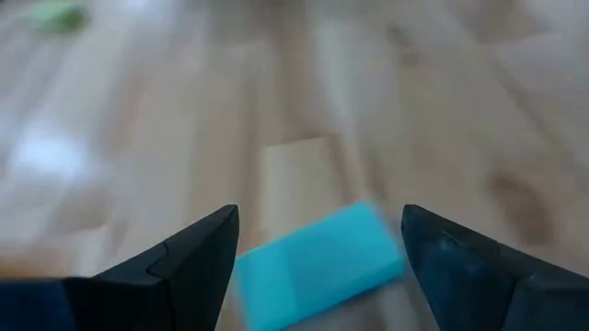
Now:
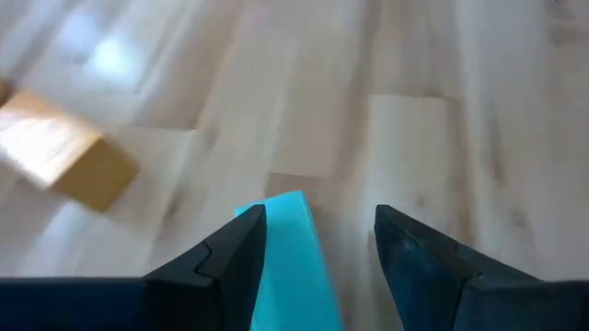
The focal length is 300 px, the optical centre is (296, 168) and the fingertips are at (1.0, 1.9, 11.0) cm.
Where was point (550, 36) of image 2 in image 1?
[398, 63]
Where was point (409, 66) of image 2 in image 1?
[292, 115]
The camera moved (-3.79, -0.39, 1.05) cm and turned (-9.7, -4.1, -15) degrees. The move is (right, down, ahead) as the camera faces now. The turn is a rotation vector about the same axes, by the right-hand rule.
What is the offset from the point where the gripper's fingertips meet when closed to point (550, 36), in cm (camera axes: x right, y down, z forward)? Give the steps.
Same point in image 1: (398, 63)
Lens distortion: small
Corrected for the turn = (398, 63) rotated by (9.7, 4.1, 15) degrees = (464, 35)
Shift in x = 464 - 550 = -86 px
Pixels from centre = 464 - 296 = 168 px
Depth = (focal length · move right - pixels from centre · move ahead) / shift = (300 · (-3.79) - 168 · 1.05) / (-86) = (-1137 - 176.4) / (-86) = -1313.4 / (-86) = 15.3 cm
Right of the camera ≈ 13.2 cm
Down from the camera ≈ -6.8 cm
Offset = (right, down, depth) - fingertips = (13.2, -6.8, 15.3) - (1.0, 1.9, 11.0) = (12.2, -8.7, 4.3) cm
Between the fingers? no
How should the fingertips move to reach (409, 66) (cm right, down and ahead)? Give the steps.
Same point in image 1: (292, 115)
Lens distortion: small
Corrected for the turn = (292, 115) rotated by (9.7, 4.1, 15) degrees = (335, 64)
Shift in x = 335 - 409 = -74 px
Pixels from centre = 335 - 296 = 39 px
Depth = (focal length · move right - pixels from centre · move ahead) / shift = (300 · (-3.79) - 39 · 1.05) / (-74) = (-1137 - 40.95) / (-74) = -1177.95 / (-74) = 15.9 cm
Right of the camera = (x - centre x) · depth / focal length = (409 - 296) · 15.9 / 300 = 6.0 cm
Down from the camera = (y - centre y) · depth / focal length = (66 - 168) · 15.9 / 300 = -5.4 cm
Offset = (right, down, depth) - fingertips = (6.0, -5.4, 15.9) - (1.0, 1.9, 11.0) = (5.0, -7.3, 4.9) cm
Between the fingers? no
